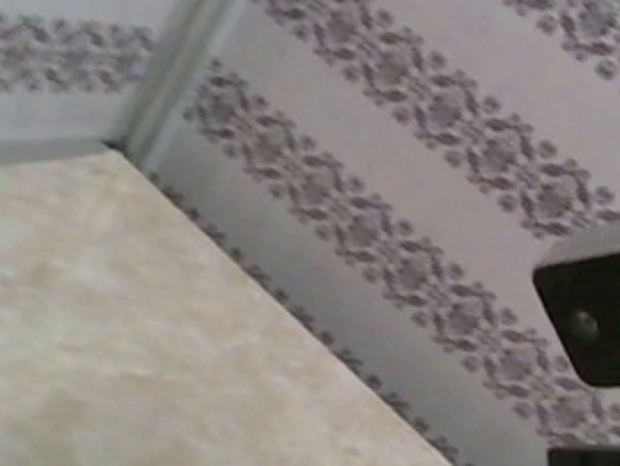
the spot at pixel (267, 334) depth (from camera)	29.0 inches.
nearer to lens (the spot at pixel (127, 430) / the spot at pixel (343, 154))	The spot at pixel (127, 430).
the spot at pixel (386, 457) depth from viewpoint	26.8 inches.
depth at the spot at pixel (159, 173)	36.0 inches.
3D distance between the spot at pixel (343, 154) and the spot at pixel (136, 17)	8.4 inches.
the spot at pixel (423, 150) depth estimate	30.2 inches.
